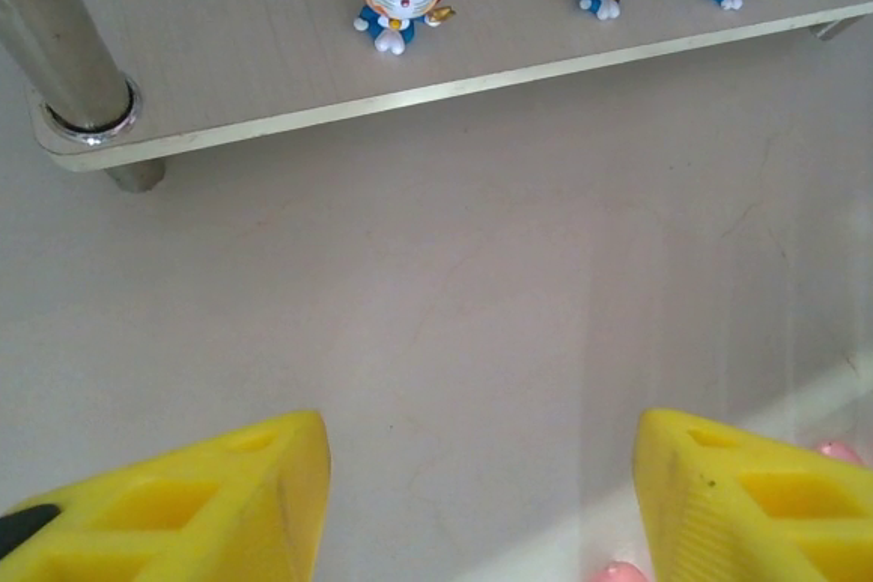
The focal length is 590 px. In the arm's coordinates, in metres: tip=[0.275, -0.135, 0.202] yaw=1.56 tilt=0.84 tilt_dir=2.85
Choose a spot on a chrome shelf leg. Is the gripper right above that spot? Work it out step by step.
Chrome shelf leg: pixel (57, 41)
Going straight down, the gripper lands at: (357, 437)
Gap right in the picture ≈ -0.101 m
Gap up in the picture ≈ 0.103 m
Picture right, in the arm's axes = (cos(yaw), sin(yaw)) = (cos(1.56), sin(1.56)) = (0.011, 1.000)
Picture up, in the arm's axes = (-sin(yaw), cos(yaw)) = (-1.000, 0.011)
Move = gap right * picture right + gap up * picture up = -0.101 * (0.011, 1.000) + 0.103 * (-1.000, 0.011) = (-0.104, -0.100) m
Target = tip + move = (0.275, -0.135) + (-0.104, -0.100) = (0.171, -0.235) m
Distance to move = sqrt((-0.104)^2 + (-0.100)^2) = 0.144 m
Lined up (within 0.02 m)? 0.144 >= 0.02, so no
